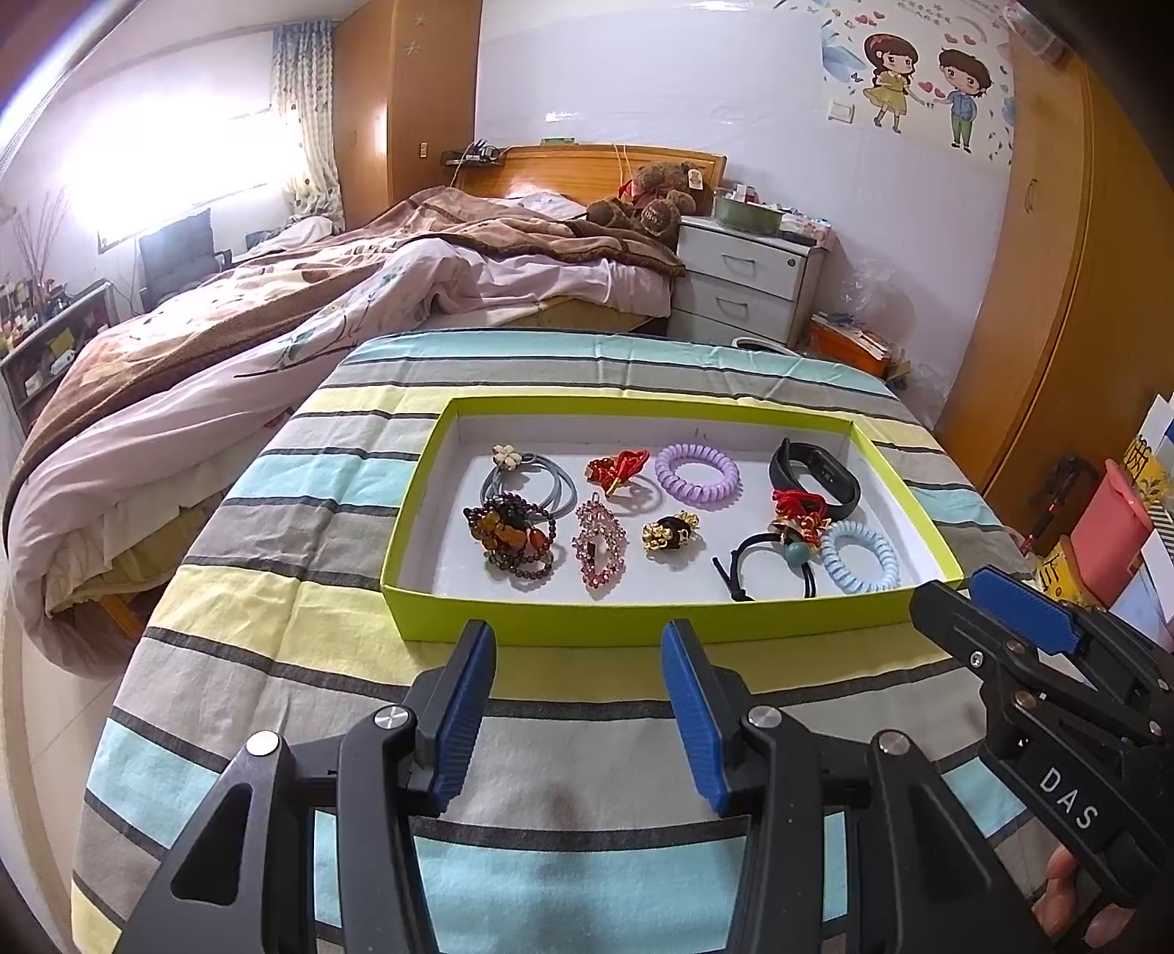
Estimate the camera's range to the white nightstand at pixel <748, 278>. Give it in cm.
In camera coordinates, the white nightstand at pixel <748, 278> has a depth of 110.7 centimetres.

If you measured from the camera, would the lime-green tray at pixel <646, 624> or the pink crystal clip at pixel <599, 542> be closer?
Between the pink crystal clip at pixel <599, 542> and the lime-green tray at pixel <646, 624>, the nearer to the camera turns out to be the lime-green tray.

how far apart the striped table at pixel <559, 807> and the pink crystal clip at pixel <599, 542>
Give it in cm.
Going straight from the striped table at pixel <559, 807> to the pink crystal clip at pixel <599, 542> covers 12.6 centimetres.

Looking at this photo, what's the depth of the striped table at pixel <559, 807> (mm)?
Looking through the camera, the striped table at pixel <559, 807> is about 132 millimetres away.

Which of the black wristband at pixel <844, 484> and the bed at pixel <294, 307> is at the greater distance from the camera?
Depth comparison of the black wristband at pixel <844, 484> and the bed at pixel <294, 307>: the farther is the bed.

